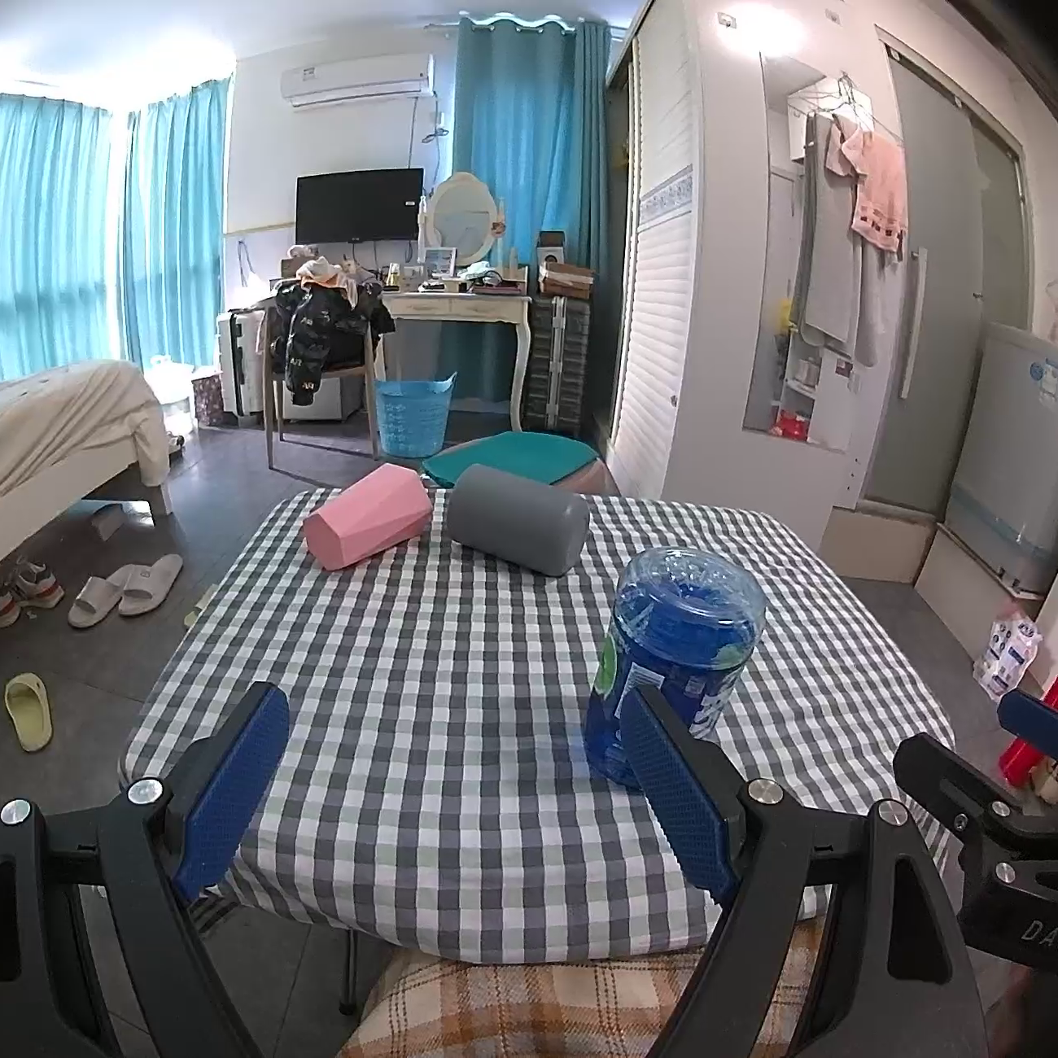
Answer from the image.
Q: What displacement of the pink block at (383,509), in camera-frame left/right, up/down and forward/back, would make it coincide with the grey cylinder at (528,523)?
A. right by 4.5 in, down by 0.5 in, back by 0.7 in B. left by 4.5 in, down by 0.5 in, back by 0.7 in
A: A.
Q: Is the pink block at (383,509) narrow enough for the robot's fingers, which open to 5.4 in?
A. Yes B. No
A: A.
